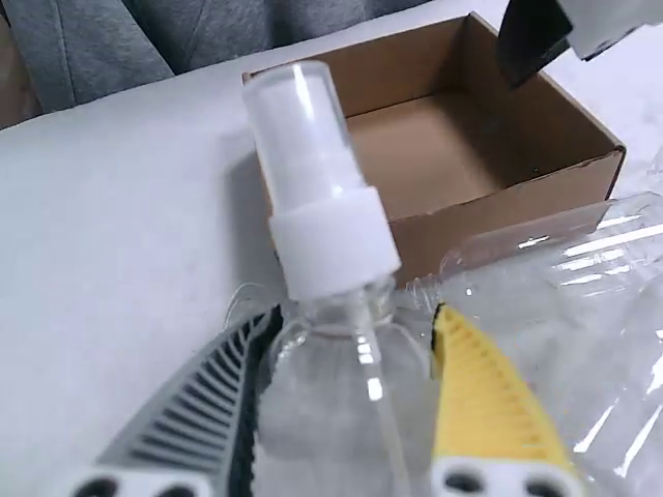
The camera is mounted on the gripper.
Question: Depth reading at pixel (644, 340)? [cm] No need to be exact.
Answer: 20 centimeters.

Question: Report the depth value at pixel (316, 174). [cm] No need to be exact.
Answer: 13 centimeters.

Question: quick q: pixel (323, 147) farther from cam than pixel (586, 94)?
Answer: No.

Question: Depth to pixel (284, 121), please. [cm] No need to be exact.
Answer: 13 centimeters.

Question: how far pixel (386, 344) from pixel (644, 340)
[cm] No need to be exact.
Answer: 13 centimeters.

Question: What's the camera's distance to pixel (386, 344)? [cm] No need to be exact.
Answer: 13 centimeters.

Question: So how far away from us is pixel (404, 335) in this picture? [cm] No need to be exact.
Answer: 13 centimeters.

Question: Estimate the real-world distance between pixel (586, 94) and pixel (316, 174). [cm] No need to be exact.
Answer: 31 centimeters.

